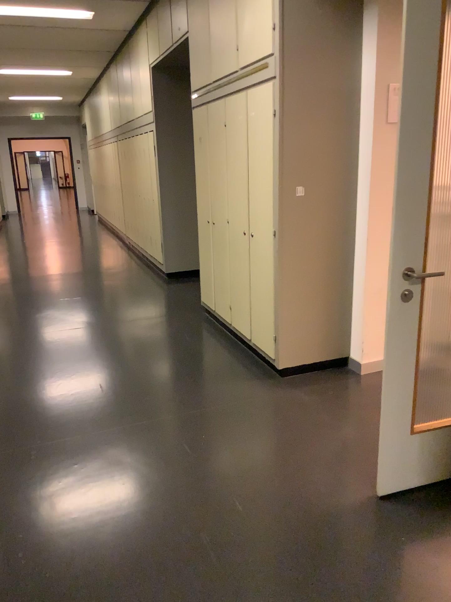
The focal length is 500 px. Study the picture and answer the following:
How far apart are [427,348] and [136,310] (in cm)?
331

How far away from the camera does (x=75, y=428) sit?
2740 mm

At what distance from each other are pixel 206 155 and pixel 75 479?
2.77m

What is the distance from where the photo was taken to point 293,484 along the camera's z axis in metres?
2.22

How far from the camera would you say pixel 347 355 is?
3.44 m

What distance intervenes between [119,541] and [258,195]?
2.13 meters

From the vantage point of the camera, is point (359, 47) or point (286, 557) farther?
point (359, 47)

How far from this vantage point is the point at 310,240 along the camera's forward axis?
312 cm

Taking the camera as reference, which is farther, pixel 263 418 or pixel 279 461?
pixel 263 418

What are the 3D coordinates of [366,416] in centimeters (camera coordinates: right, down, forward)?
(79, 68, 278)

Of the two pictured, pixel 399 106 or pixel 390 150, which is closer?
pixel 399 106

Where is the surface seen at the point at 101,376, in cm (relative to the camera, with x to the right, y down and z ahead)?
(-84, 56, 339)

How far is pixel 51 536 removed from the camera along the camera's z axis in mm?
1950

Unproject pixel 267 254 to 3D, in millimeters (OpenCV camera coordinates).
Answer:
(278, -259, 3201)

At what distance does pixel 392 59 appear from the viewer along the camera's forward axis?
9.33ft

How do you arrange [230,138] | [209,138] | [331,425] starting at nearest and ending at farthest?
1. [331,425]
2. [230,138]
3. [209,138]

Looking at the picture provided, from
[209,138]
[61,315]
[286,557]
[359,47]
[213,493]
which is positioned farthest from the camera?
[61,315]

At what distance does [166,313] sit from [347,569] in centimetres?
324

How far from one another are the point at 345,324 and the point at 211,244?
4.67 ft

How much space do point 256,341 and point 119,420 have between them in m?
1.16

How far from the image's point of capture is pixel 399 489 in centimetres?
213

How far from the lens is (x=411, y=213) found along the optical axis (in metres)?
1.82

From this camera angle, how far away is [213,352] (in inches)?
148
